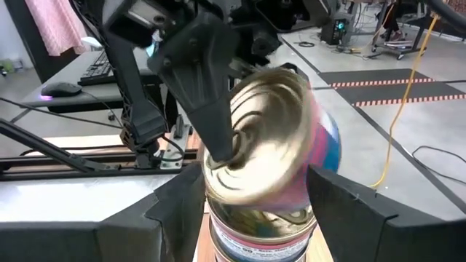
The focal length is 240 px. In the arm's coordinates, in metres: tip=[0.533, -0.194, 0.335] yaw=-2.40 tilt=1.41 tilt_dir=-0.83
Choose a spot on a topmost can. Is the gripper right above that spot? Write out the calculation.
Topmost can: at (273, 148)
Spot straight below the gripper: (257, 192)
Error right in the picture ≈ 0.010 m
Error up in the picture ≈ 0.020 m
Picture right, in the arm's axes = (cos(yaw), sin(yaw)) = (cos(-2.40), sin(-2.40)) = (-0.737, -0.675)
Picture up, in the arm's axes = (-sin(yaw), cos(yaw)) = (0.675, -0.737)
Move = error right × picture right + error up × picture up = 0.010 × (-0.737, -0.675) + 0.020 × (0.675, -0.737) = (0.006, -0.021) m
Goal = tip + move = (0.533, -0.194) + (0.006, -0.021) = (0.539, -0.215) m
Length of the move = √(0.006² + (-0.021)²) = 0.022 m
Lined up (within 0.02 m)? 0.022 ≥ 0.02, so no
